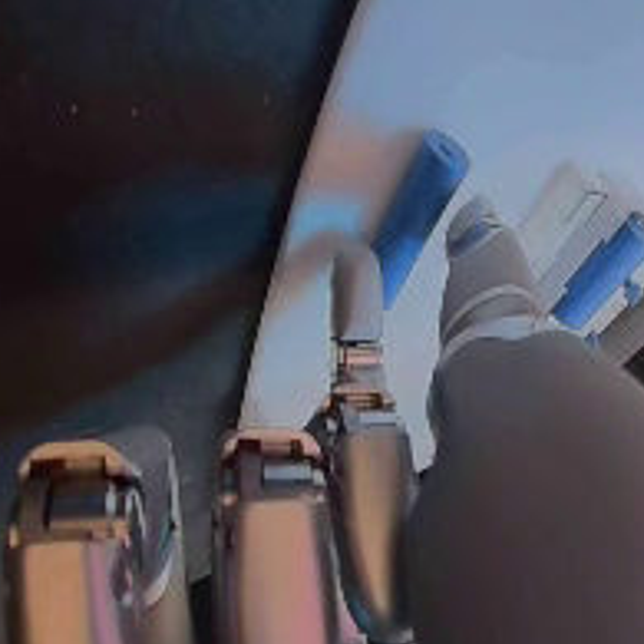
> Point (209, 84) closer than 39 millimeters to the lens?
no
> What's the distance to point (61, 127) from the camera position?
approx. 81 millimeters
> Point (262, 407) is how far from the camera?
approx. 188 millimeters
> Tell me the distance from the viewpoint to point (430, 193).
approx. 113 millimeters
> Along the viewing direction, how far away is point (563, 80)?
approx. 120 millimeters
